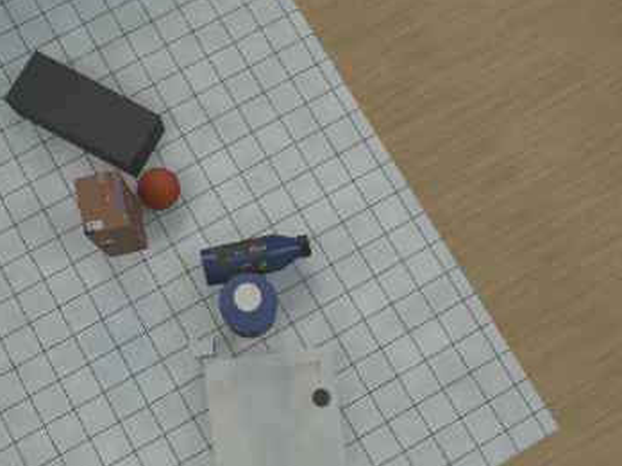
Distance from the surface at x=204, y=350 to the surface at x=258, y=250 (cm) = 14
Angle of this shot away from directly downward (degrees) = 15
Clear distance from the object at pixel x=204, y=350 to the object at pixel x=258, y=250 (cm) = 7
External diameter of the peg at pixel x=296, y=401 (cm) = 2
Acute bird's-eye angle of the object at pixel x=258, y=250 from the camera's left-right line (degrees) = 14
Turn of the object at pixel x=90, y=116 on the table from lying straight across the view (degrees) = 28
